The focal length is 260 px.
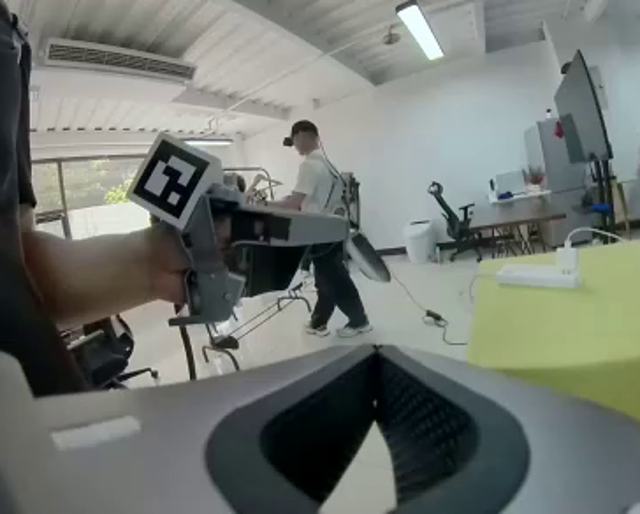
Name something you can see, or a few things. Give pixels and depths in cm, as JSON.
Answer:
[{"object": "strip", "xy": [538, 277], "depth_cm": 53.6}]

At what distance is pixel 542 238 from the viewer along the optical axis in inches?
102.96

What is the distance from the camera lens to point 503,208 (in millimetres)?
1738

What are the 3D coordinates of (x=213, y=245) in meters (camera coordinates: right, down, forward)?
(-0.087, -0.008, 0.219)

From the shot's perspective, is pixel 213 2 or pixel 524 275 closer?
pixel 524 275

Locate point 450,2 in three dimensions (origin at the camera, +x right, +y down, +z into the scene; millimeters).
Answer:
(1207, -2579, 1720)

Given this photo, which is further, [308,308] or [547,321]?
[308,308]

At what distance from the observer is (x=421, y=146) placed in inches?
134.77

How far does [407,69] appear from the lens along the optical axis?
3153 millimetres

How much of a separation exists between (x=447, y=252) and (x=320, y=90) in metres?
3.29

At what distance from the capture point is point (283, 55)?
2.64 meters

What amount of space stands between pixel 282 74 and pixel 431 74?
7.012 ft

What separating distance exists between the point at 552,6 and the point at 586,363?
393.7cm

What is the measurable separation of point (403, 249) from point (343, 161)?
1777 millimetres

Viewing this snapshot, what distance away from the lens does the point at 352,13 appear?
195.7 centimetres

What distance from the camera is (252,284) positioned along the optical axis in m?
0.28

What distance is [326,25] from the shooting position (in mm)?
2146

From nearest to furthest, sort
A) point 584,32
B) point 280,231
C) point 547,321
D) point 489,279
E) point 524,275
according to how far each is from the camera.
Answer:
point 280,231
point 547,321
point 524,275
point 489,279
point 584,32
